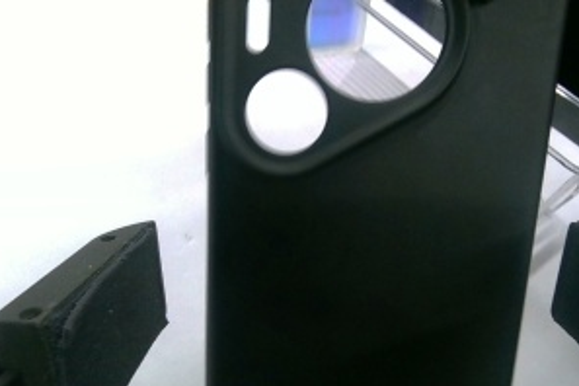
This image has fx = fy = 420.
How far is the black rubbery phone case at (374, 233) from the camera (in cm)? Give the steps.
True size ≈ 7.4 cm
Edge pixels: (210, 232), (533, 235)
Size in the image = √((533 - 210)² + (235 - 232)²) = 323 px
Distance = focal length · true size / size in the image = 420 · 7.4 / 323 = 9.6 cm
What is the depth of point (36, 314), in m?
0.06
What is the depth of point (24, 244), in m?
0.18
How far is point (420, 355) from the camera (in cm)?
10.1
